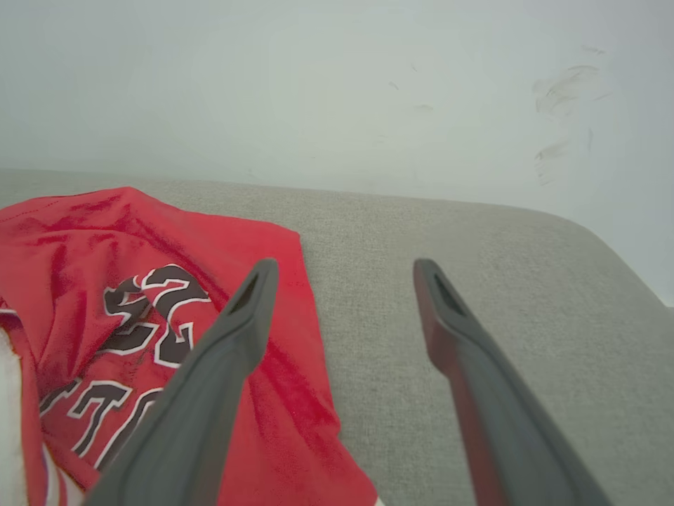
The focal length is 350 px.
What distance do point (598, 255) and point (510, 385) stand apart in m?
0.366

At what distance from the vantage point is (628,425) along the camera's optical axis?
0.194 m

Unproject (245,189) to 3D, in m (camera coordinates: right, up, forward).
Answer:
(-0.108, 0.075, 0.403)

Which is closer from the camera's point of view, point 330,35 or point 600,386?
point 600,386

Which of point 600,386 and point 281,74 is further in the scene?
point 281,74

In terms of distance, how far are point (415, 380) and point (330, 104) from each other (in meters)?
0.424

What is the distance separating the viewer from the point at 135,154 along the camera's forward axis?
57.2 centimetres

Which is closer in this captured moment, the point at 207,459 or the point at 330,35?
the point at 207,459

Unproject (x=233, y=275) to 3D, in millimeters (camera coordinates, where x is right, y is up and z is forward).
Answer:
(-69, -15, 231)

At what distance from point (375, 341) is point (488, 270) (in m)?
0.136

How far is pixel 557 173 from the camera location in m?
0.543

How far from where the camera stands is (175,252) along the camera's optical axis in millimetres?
254

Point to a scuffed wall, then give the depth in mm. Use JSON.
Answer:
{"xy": [316, 85], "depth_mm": 492}

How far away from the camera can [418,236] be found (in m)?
0.338

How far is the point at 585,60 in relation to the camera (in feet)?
1.459

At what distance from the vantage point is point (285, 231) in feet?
0.953

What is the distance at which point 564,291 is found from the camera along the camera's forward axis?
0.288 metres

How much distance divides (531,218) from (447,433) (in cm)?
31.3
